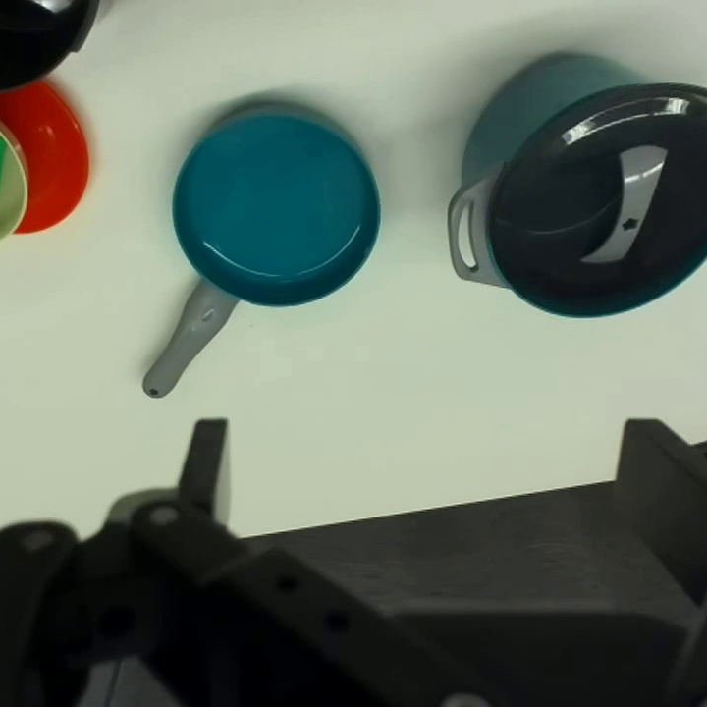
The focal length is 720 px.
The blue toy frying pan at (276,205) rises 2.3 centimetres from the work surface.
